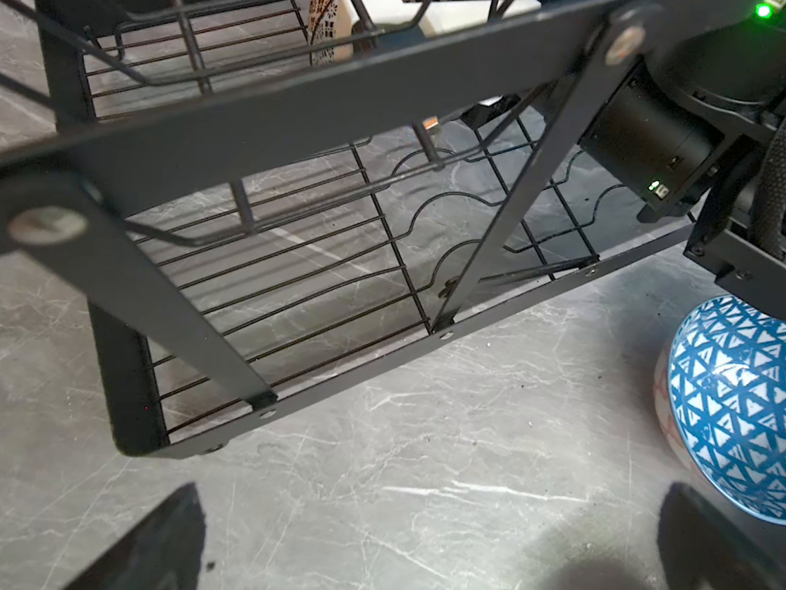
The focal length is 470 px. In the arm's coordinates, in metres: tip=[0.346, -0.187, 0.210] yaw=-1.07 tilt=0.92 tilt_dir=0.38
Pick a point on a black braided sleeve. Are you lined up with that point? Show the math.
Black braided sleeve: at (779, 172)
Going straight down, the gripper lands at: (377, 494)
Offset right in the image ~ 0.139 m
Offset up in the image ~ 0.104 m
Image right, in the arm's axes = (cos(yaw), sin(yaw)) = (cos(-1.07), sin(-1.07)) = (0.480, -0.877)
Image up, in the arm's axes = (-sin(yaw), cos(yaw)) = (0.877, 0.480)
Move = offset right * image right + offset up * image up = 0.139 * (0.480, -0.877) + 0.104 * (0.877, 0.480) = (0.158, -0.072) m
Goal = tip + move = (0.346, -0.187) + (0.158, -0.072) = (0.504, -0.259) m
Distance to move = sqrt(0.158**2 + (-0.072)**2) = 0.174 m
Lined up (within 0.02 m)? 0.174 >= 0.02, so no
